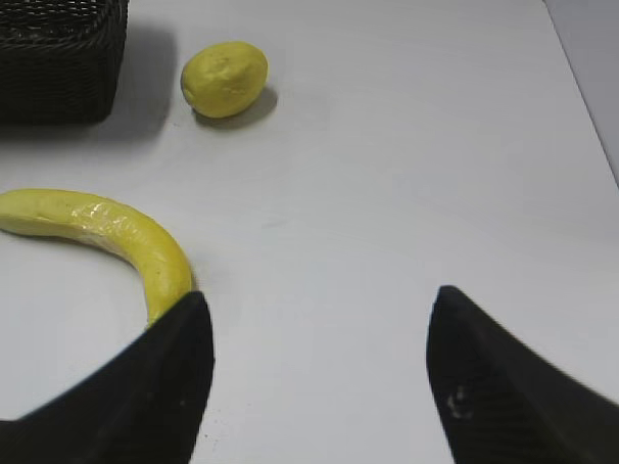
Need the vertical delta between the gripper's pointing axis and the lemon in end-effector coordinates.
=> up: 1.2 cm
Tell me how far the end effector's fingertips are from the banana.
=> 26.6 cm
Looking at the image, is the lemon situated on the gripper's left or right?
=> left
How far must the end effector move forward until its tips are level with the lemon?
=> 33.9 cm
